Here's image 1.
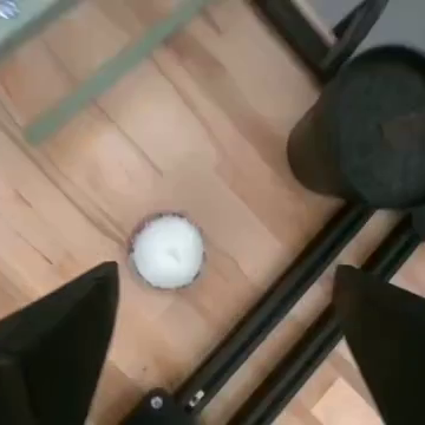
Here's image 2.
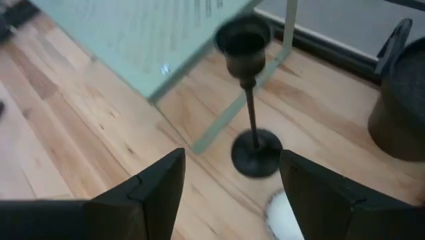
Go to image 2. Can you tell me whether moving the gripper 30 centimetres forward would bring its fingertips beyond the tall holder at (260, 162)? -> yes
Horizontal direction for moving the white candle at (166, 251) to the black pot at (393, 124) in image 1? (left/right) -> right
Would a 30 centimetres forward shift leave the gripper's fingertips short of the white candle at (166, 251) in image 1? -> no
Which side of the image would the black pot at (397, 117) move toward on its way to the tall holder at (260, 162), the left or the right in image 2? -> left
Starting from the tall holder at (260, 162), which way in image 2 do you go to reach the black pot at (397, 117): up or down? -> up
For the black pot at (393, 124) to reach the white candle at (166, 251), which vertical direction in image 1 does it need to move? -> down
